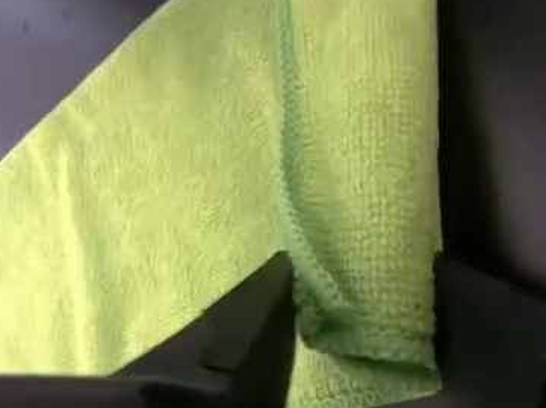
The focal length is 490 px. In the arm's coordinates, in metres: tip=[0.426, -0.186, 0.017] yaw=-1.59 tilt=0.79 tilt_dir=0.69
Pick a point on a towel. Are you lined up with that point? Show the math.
Towel: at (236, 145)
Spot straight below the gripper: (365, 280)
Error right in the image ≈ -0.053 m
Error up in the image ≈ 0.045 m
Image right, in the arm's axes = (cos(yaw), sin(yaw)) = (cos(-1.59), sin(-1.59)) = (-0.019, -1.000)
Image up, in the arm's axes = (-sin(yaw), cos(yaw)) = (1.000, -0.019)
Move = error right × image right + error up × image up = -0.053 × (-0.019, -1.000) + 0.045 × (1.000, -0.019) = (0.046, 0.052) m
New position = tip + move = (0.426, -0.186) + (0.046, 0.052) = (0.472, -0.134) m
Length of the move = √(0.046² + 0.052²) = 0.069 m
Lined up (within 0.02 m)? 0.069 ≥ 0.02, so no
